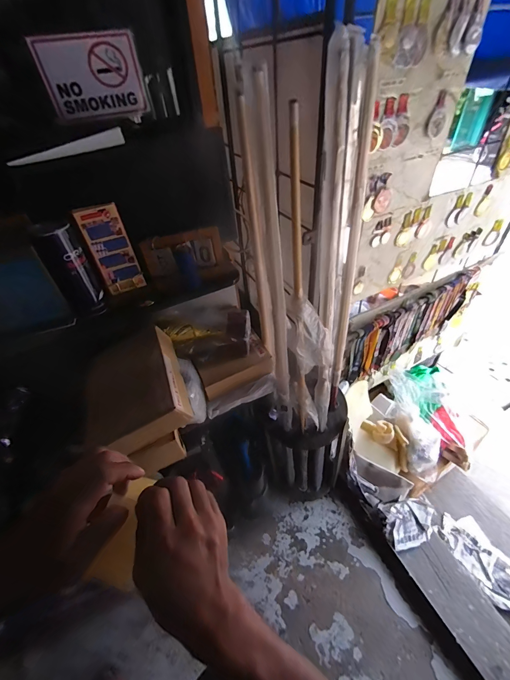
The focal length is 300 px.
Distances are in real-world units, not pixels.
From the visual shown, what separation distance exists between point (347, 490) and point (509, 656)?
0.620 m

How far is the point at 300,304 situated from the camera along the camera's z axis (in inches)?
24.28

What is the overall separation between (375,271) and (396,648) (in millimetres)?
1247

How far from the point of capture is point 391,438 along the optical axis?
4.293ft

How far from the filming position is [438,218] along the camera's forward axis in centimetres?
101.0

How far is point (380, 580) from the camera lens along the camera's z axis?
1112mm

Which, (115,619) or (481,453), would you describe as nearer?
(115,619)

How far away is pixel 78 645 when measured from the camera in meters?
1.028

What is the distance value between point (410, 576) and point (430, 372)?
2.892ft

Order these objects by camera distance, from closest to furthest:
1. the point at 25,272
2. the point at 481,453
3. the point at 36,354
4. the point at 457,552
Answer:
1. the point at 25,272
2. the point at 36,354
3. the point at 457,552
4. the point at 481,453

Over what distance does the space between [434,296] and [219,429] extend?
1076 millimetres

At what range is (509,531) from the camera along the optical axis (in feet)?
4.266

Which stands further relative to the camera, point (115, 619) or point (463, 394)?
point (463, 394)

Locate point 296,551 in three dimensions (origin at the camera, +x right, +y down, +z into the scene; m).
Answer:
(0.166, 0.838, 1.191)

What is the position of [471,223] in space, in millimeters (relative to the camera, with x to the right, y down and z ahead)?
(804, -434, 1102)

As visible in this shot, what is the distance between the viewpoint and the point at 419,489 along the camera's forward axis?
1.282 metres

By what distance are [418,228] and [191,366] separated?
2.851ft

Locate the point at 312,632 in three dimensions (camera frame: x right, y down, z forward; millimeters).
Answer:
(196, 993, 1026)

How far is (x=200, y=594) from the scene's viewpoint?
0.841 ft

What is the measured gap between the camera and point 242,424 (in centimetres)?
136.2

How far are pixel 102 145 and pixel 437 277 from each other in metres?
1.245

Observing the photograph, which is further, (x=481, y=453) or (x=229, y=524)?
(x=481, y=453)

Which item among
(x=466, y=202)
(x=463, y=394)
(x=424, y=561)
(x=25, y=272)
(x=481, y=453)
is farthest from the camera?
(x=463, y=394)
